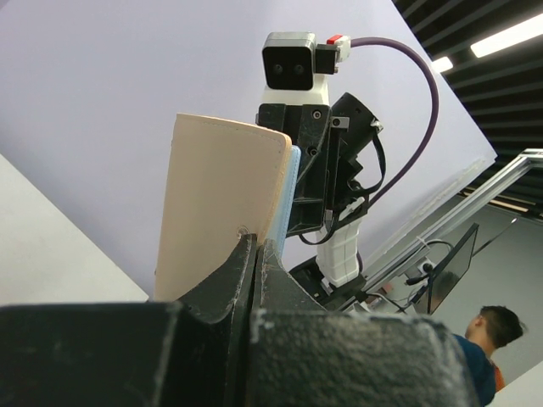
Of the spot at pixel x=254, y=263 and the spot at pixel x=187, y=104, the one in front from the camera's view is the spot at pixel x=254, y=263.
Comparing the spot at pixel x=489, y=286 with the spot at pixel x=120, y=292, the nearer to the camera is the spot at pixel x=120, y=292.
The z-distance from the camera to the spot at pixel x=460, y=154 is 89 centimeters.
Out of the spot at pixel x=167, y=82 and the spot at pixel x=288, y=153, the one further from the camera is the spot at pixel x=167, y=82.
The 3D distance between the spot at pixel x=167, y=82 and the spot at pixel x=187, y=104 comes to 7 centimeters.
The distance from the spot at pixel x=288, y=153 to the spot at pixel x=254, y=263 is 4 centimeters.
